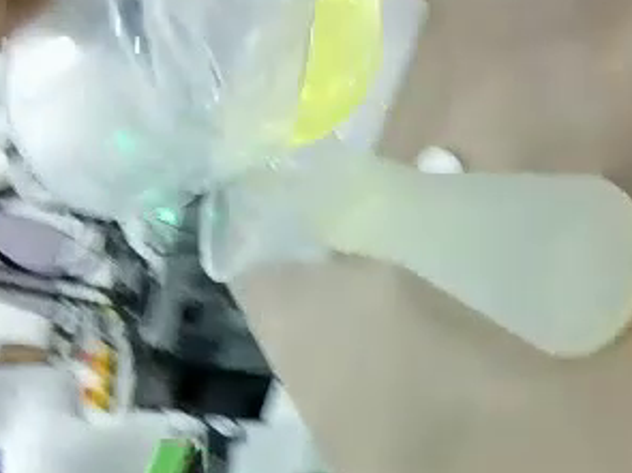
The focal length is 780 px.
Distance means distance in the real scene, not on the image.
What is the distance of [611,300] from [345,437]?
0.330 m

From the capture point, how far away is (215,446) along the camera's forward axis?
3.110ft

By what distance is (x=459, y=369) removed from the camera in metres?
0.528

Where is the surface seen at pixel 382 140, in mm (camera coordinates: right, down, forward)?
(61, -90, 710)

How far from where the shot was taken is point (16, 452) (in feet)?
2.702

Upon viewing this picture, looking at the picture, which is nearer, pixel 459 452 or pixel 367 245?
pixel 367 245

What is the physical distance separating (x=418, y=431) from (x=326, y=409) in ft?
0.502

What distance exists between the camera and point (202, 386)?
249.0 cm

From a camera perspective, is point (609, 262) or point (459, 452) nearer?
point (609, 262)

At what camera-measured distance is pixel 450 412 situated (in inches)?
20.77

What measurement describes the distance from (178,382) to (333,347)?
185.4cm

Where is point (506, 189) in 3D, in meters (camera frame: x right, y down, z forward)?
(0.095, -0.024, 0.377)

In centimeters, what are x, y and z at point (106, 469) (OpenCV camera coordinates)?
(-25.2, 27.3, 86.4)

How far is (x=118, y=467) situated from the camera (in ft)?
2.884

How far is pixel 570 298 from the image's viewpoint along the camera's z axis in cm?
38.2

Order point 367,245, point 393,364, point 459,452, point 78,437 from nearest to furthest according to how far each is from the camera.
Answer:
point 367,245 < point 459,452 < point 393,364 < point 78,437

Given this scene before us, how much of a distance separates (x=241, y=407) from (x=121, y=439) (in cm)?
166.0

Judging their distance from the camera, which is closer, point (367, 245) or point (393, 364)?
point (367, 245)

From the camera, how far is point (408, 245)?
13.91 inches

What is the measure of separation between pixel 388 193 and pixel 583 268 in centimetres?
11.5

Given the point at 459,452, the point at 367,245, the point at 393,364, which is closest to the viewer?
the point at 367,245

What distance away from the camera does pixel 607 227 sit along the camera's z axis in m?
0.383

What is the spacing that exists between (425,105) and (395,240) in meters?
0.330
